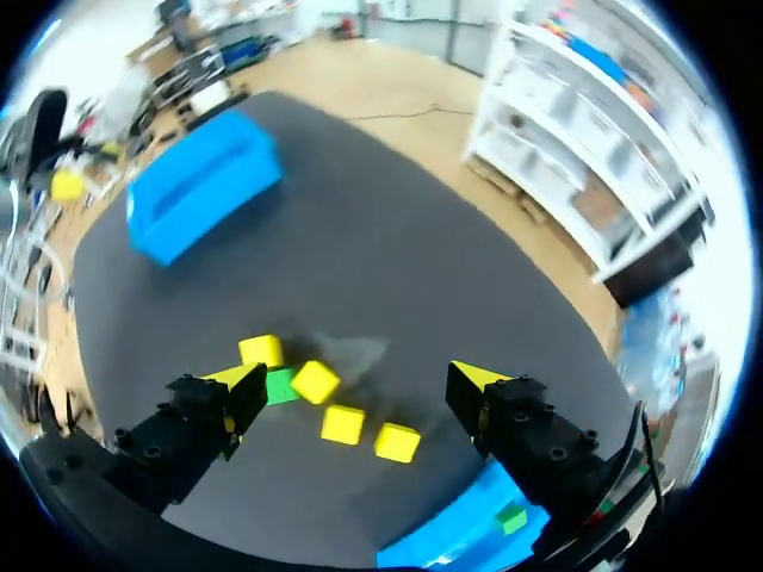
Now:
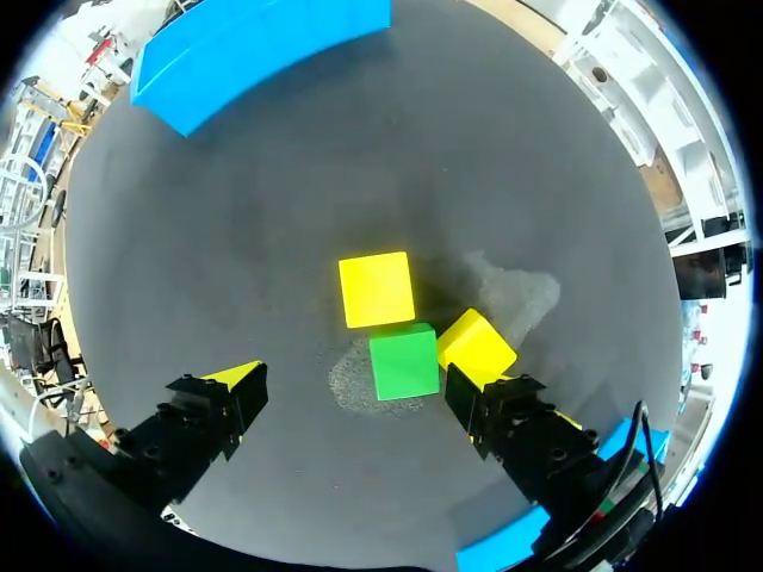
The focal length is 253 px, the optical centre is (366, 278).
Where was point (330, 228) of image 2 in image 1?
[248, 329]
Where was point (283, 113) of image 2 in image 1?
[223, 262]
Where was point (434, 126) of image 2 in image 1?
[298, 265]
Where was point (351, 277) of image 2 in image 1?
[250, 351]
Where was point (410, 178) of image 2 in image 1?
[284, 299]
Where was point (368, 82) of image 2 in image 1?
[266, 238]
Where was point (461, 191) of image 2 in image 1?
[310, 303]
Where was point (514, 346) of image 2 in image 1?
[349, 384]
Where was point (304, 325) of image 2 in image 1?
hidden
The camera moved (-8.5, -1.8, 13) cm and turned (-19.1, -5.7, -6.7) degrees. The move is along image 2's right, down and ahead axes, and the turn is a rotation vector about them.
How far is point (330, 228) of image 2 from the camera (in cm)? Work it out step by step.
In image 1: (248, 329)
Lens distortion: too large to triangulate
Depth by eye ≈ 13.5 cm
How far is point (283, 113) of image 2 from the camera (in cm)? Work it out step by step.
In image 1: (223, 262)
Lens distortion: too large to triangulate
Depth by eye ≈ 14.2 cm
